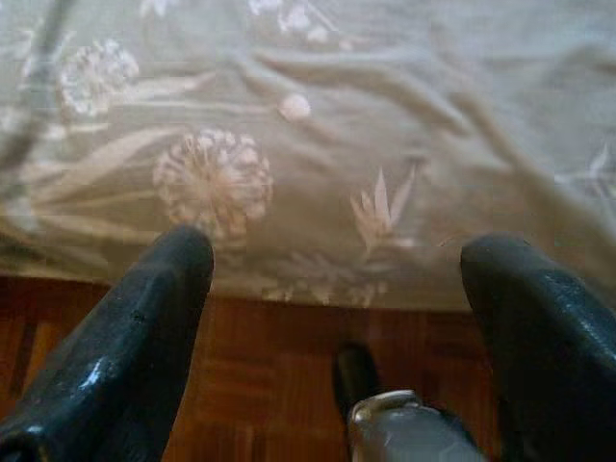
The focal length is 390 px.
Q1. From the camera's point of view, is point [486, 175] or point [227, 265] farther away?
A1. point [227, 265]

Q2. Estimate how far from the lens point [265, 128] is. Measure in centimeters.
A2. 27.6 cm

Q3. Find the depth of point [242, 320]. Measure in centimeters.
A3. 70.2 cm

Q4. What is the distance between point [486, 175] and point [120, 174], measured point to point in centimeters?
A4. 25.9 cm

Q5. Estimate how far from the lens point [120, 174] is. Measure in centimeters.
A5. 28.0 cm

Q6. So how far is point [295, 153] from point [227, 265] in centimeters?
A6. 11.8 cm

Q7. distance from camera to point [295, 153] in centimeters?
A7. 27.3 cm

